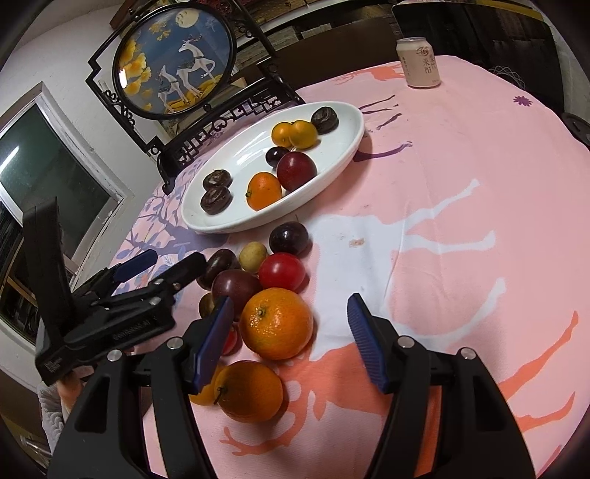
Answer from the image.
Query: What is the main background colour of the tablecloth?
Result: Pink
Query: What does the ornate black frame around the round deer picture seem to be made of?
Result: It seems to be made of dark carved wood or metal.
Query: Tell me which of the red tomato at (282, 272) and the point at (419, 160) is more distant from the lens.
Result: point at (419, 160)
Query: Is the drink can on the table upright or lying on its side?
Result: The can is standing upright.
Query: Find the distance between the point at (369, 304) and the camera. Report lengths in centimeters.
Result: 13.0
Query: Identify whichever of the point at (309, 314) and the point at (393, 369) lies farther from the camera.
Result: point at (309, 314)
Query: How far does the dark plum at (289, 239) lie from the point of view of this shot, in centimeters?
Result: 16.7
